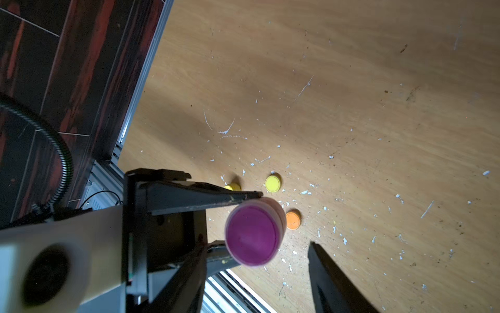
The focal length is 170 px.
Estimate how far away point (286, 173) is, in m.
0.36
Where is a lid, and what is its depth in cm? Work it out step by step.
Location: (252, 234)
Opposite edges: (224, 232), (285, 232)
Size in pixels = 285 - 224 = 61 px
Physical size ≈ 3.3 cm
Depth = focal length · physical size / size in pixels = 170 · 3.3 / 61 = 9.2 cm
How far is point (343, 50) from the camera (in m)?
0.33
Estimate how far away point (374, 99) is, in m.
0.30
